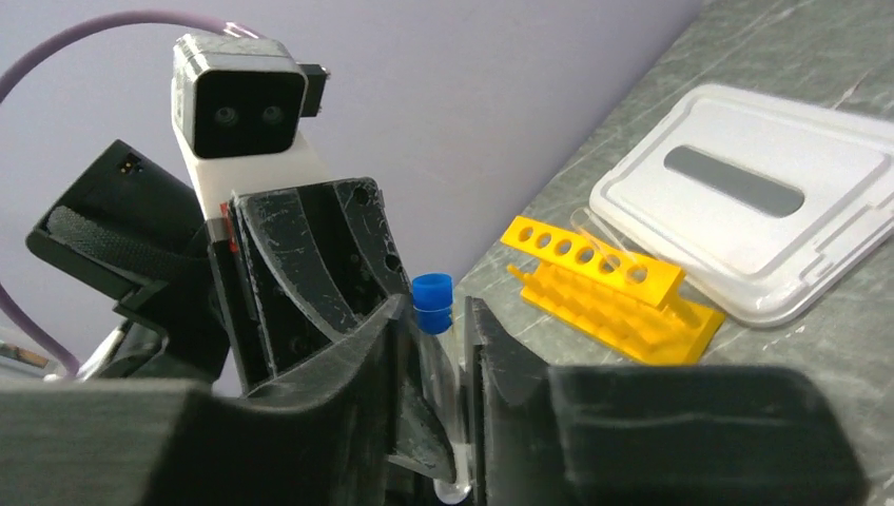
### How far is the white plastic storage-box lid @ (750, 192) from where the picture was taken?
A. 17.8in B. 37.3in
A.

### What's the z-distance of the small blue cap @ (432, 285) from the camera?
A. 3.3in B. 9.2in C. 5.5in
C.

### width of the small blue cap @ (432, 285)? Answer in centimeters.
1.2cm.

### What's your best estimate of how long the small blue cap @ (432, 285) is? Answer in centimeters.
1.9cm.

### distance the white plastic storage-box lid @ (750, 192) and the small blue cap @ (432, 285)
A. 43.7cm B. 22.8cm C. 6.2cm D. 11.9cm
A.

